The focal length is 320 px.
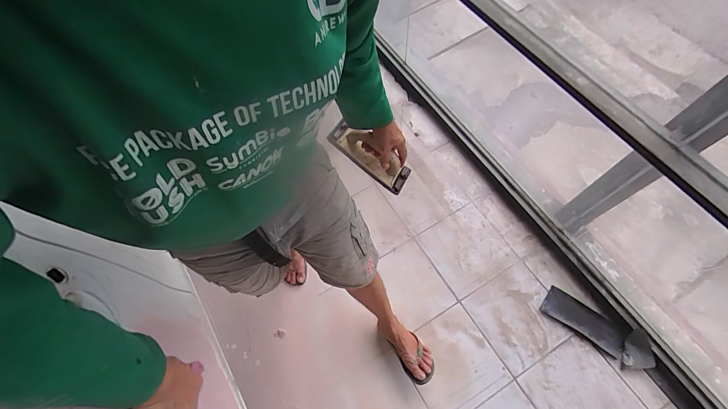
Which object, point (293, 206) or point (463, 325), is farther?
point (463, 325)

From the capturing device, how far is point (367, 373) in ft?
3.800

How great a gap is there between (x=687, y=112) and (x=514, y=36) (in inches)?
19.71

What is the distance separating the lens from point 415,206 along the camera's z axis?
144.6cm

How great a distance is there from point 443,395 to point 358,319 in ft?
1.288

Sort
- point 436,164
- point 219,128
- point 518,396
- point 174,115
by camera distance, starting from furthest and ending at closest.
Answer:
point 436,164
point 518,396
point 219,128
point 174,115

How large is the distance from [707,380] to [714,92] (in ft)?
3.061

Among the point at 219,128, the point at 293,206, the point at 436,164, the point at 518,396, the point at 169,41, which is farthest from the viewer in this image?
the point at 436,164

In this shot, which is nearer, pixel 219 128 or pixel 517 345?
pixel 219 128

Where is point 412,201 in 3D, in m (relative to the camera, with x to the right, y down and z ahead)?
(0.220, -0.012, 1.458)

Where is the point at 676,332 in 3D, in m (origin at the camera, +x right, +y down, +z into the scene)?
(1.109, 0.452, 1.145)

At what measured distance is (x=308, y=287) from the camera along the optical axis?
129.6 cm

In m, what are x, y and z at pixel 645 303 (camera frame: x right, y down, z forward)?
(1.048, 0.369, 1.205)

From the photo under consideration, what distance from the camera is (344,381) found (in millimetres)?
1156

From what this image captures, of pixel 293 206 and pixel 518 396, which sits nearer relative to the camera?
pixel 293 206

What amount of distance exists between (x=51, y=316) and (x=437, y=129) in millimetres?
1585

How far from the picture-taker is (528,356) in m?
1.164

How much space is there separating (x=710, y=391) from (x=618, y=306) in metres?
0.322

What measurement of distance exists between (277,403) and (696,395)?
1375mm

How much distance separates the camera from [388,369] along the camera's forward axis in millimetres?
1158

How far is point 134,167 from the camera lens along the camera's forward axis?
0.223m

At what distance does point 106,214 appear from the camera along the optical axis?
270 millimetres

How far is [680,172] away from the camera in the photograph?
2.474 feet
